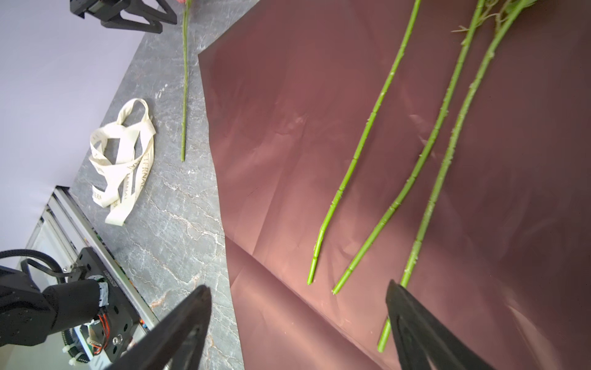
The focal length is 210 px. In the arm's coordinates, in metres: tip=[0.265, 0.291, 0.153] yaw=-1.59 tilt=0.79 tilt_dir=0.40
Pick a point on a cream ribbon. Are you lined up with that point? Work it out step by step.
Cream ribbon: pixel (140, 174)
Going straight down, the gripper lands at: (346, 260)
Error right in the image ≈ -0.340 m
Error up in the image ≈ 0.119 m
Image right, in the arm's axes = (cos(yaw), sin(yaw)) = (cos(-1.59), sin(-1.59)) = (-0.019, -1.000)
Image up, in the arm's axes = (-sin(yaw), cos(yaw)) = (1.000, -0.019)
Move = error right · image right + error up · image up = -0.340 · (-0.019, -1.000) + 0.119 · (1.000, -0.019) = (0.125, 0.338) m
New position = tip + move = (0.265, 0.291) + (0.125, 0.338) = (0.390, 0.629) m
Distance to move = √(0.125² + 0.338²) = 0.360 m
Lined up (within 0.02 m)? 0.360 ≥ 0.02, so no
